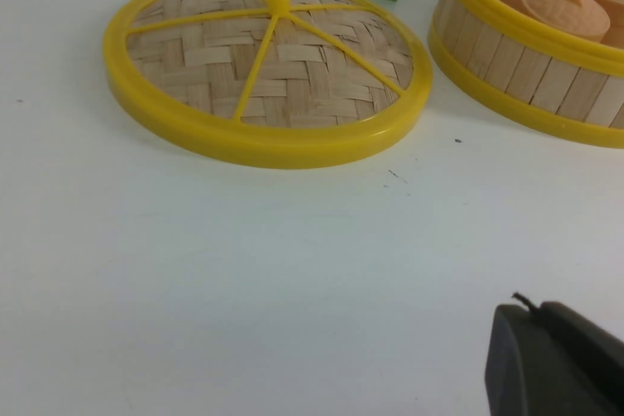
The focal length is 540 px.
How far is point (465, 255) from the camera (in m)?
0.282
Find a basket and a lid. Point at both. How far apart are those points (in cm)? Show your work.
Basket: pixel (598, 94), depth ≈ 35.2 cm
Lid: pixel (285, 57), depth ≈ 33.7 cm
Difference in the image plane ≈ 20.3 cm
Depth difference = 35.2 - 33.7 = 1.5 cm
Straight-line distance = √(difference in the image plane² + depth difference²) = √(20.3² + 1.5²) = 20.4 cm
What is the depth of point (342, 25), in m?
0.375
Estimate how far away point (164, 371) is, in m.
0.212
